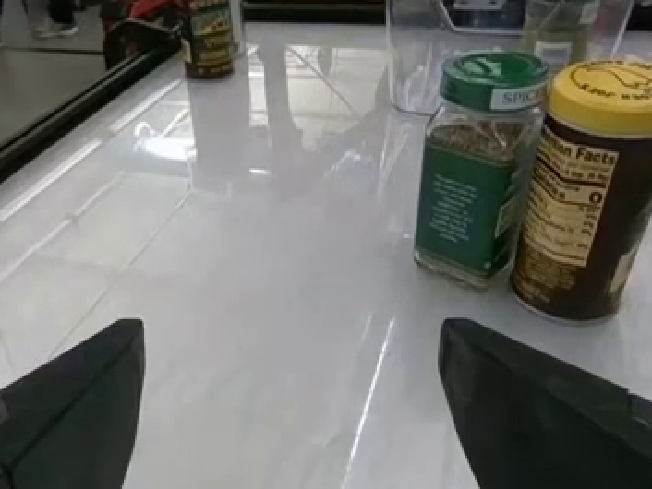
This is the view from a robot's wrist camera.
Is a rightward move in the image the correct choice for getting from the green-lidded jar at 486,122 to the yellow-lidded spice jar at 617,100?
yes

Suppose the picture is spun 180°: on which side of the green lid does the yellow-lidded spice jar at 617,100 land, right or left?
left

